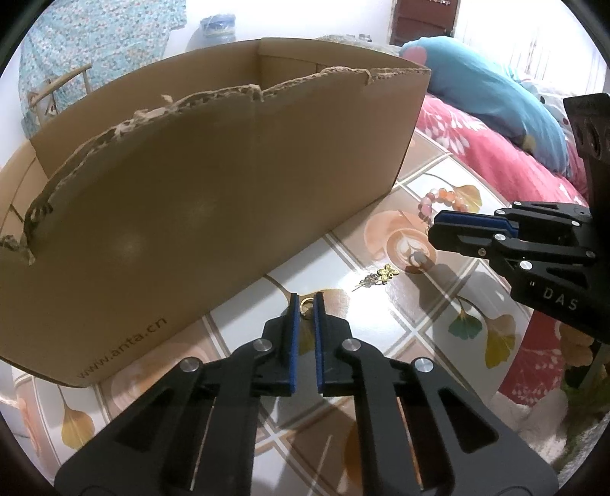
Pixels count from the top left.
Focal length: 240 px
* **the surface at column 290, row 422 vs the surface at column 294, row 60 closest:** surface at column 290, row 422
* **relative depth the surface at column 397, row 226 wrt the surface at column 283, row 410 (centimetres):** 7.7
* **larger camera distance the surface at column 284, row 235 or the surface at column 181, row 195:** surface at column 284, row 235
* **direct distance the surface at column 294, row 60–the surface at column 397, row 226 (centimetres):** 19.6
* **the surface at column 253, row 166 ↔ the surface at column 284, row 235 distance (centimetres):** 5.2
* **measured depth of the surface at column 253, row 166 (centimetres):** 7.6
